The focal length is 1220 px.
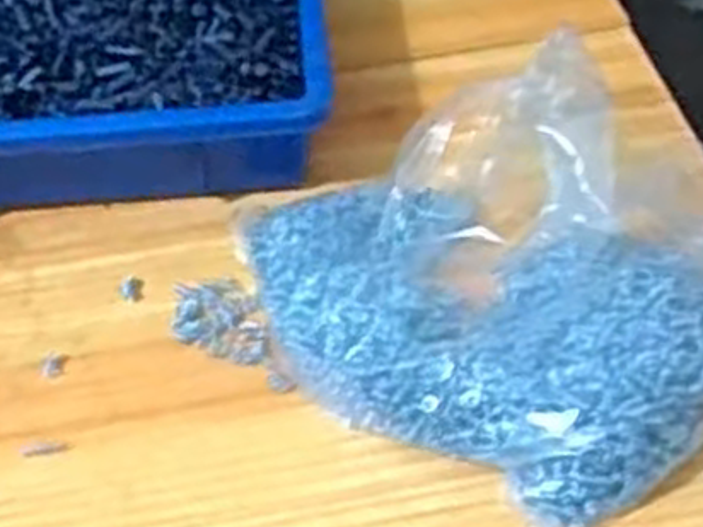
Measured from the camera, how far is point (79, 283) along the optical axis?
0.570m

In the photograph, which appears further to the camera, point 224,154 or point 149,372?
point 224,154

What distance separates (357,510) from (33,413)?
15.0 centimetres

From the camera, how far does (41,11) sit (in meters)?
0.640

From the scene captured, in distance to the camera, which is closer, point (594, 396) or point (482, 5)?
point (594, 396)

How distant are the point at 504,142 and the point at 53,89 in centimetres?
22.5

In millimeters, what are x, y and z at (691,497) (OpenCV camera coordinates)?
(133, 92, 478)

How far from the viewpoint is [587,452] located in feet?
1.530

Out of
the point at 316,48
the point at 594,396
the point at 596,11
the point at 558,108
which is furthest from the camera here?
the point at 596,11

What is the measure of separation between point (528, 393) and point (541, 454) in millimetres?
24

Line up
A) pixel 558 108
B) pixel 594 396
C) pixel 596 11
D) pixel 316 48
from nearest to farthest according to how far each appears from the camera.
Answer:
pixel 594 396, pixel 558 108, pixel 316 48, pixel 596 11

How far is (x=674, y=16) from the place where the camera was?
1092 mm

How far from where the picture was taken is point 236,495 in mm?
488

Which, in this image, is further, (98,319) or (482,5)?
(482,5)

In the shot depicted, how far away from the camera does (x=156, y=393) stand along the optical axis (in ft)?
1.734

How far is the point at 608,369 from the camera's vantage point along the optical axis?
47.8cm

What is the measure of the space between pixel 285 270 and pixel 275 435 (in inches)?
3.10

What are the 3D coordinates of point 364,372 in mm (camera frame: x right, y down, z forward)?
(5, 44, 491)

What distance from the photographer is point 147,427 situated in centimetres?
51.7

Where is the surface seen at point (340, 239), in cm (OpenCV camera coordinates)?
(-0.5, -1.1, 54.2)

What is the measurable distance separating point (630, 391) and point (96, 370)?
0.231 metres

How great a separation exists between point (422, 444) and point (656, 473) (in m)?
0.092

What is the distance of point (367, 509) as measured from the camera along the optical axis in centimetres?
47.8
